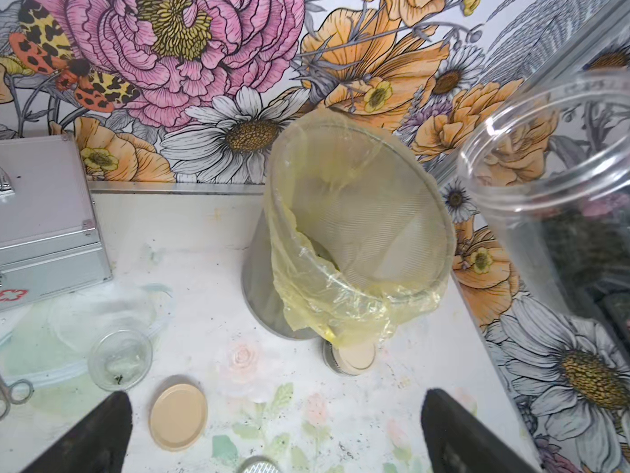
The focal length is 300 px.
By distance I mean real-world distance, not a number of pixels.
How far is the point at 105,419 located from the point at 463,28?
672mm

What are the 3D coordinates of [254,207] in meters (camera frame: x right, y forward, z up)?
(-0.138, 0.662, 0.061)

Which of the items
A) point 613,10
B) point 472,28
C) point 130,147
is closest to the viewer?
point 130,147

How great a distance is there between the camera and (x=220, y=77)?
0.47 m

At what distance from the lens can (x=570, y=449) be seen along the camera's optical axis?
672 millimetres

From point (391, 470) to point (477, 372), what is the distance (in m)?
0.30

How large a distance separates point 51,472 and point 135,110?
526mm

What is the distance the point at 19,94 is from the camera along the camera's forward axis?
0.38 meters

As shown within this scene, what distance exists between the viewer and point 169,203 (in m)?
0.58

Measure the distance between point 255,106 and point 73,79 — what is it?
272mm

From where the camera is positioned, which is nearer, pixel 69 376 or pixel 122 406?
pixel 122 406

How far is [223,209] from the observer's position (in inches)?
24.62

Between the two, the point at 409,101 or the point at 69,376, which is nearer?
the point at 69,376

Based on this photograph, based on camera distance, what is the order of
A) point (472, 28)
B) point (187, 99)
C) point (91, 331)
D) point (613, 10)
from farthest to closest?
point (613, 10) → point (472, 28) → point (187, 99) → point (91, 331)

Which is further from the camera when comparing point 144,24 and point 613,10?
point 613,10

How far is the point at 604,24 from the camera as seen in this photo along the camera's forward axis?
1.989ft

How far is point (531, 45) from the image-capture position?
62.6 cm

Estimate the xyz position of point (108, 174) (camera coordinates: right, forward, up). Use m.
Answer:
(-0.403, 0.546, 0.113)

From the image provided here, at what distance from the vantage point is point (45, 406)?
1.190 feet

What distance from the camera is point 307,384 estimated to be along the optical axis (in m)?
0.53

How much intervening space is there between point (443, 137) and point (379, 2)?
394mm

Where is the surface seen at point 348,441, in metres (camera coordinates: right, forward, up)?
(0.053, 0.510, -0.321)

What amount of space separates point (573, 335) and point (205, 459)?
2.381 feet
